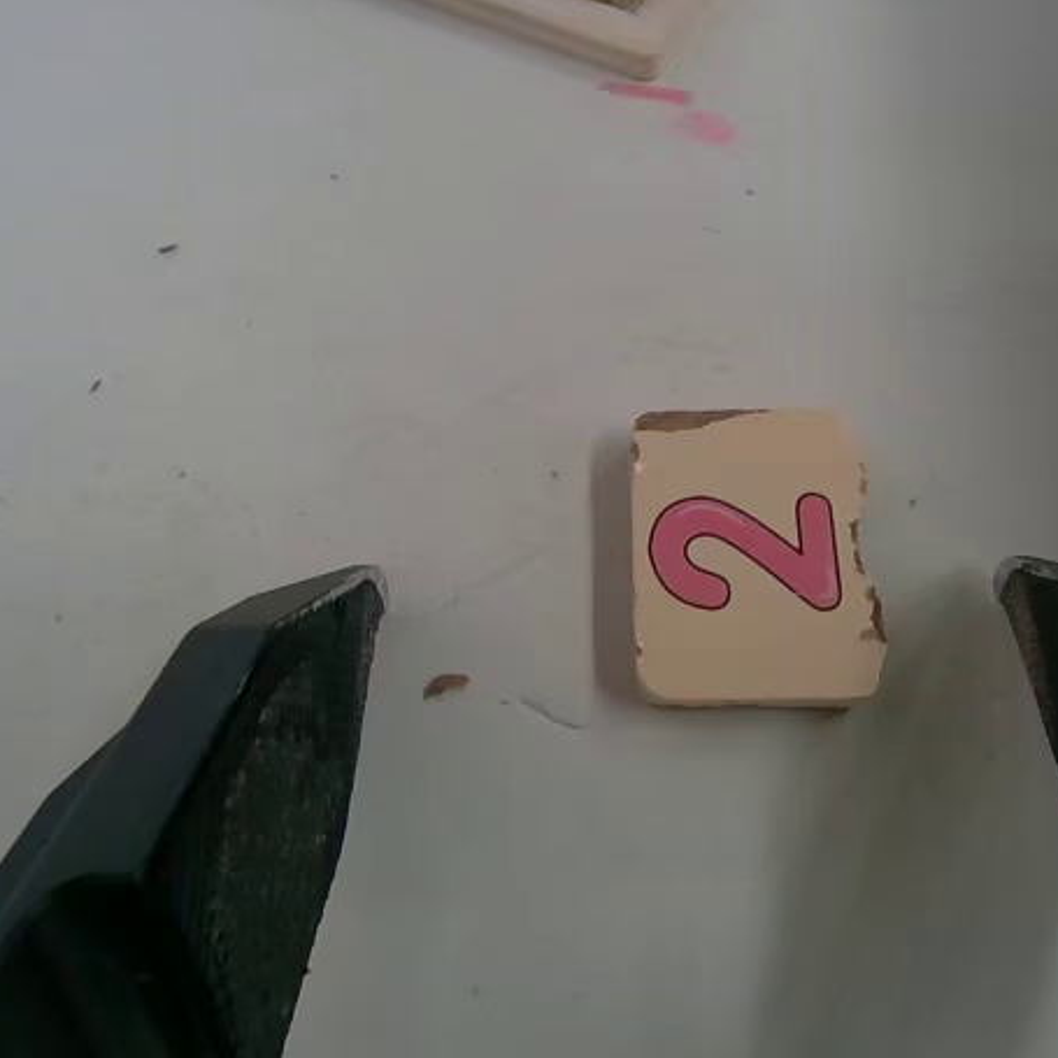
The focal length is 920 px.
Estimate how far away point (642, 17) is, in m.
0.145
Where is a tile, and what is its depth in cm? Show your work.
Position in the image: (756, 598)
Opposite edges: (759, 412), (759, 703)
Apparent span = 703 - 412 = 291 px
Real span ≈ 3.3 cm
Depth = focal length * real span / apparent span = 920 * 3.3 / 291 = 10.4 cm
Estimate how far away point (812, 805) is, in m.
0.095
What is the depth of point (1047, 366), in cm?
12.0
